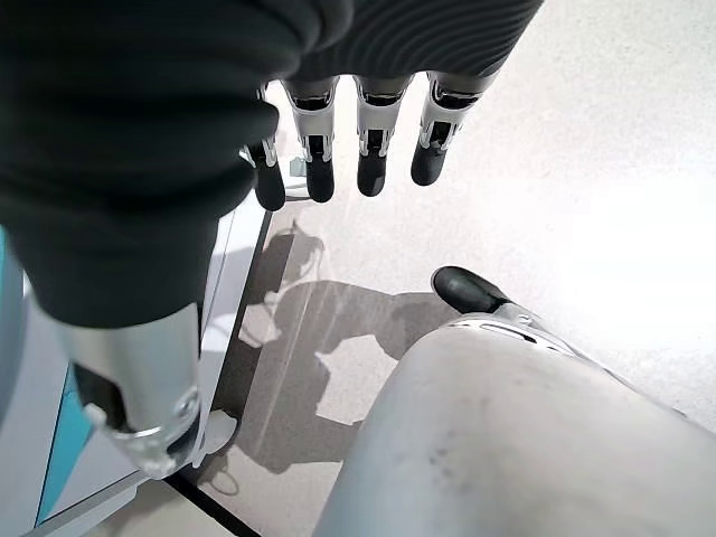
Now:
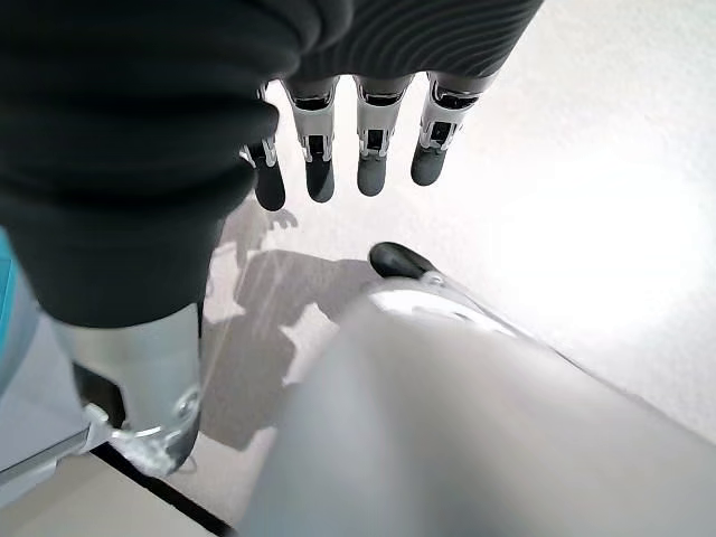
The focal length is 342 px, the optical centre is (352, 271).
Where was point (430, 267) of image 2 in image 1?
[501, 296]
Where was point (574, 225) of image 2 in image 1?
[656, 245]
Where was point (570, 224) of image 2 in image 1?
[651, 244]
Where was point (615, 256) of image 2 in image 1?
[707, 278]
